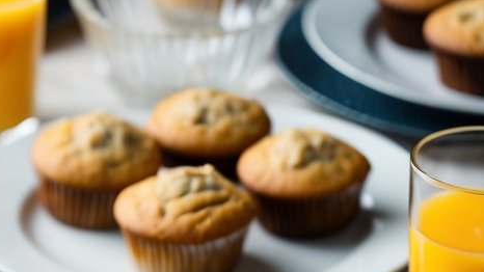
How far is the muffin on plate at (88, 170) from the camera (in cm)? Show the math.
Endpoints: (31, 162), (161, 162)
True size ≈ 7.3 cm
Size in pixels = 161 − 31 = 130 px
Focal length ≈ 2530 px
Distance = focal length × true size ÷ size in pixels = 2530 × 7.3 ÷ 130 = 142.1 cm
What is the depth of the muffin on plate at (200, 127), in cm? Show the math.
Endpoints: (147, 131), (270, 131)
True size ≈ 7.0 cm
Size in pixels = 270 − 147 = 123 px
Distance = focal length × true size ÷ size in pixels = 2530 × 7.0 ÷ 123 = 144.0 cm
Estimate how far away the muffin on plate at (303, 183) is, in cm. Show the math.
Endpoints: (236, 170), (370, 170)
True size ≈ 7.4 cm
Size in pixels = 370 − 236 = 134 px
Distance = focal length × true size ÷ size in pixels = 2530 × 7.4 ÷ 134 = 139.7 cm
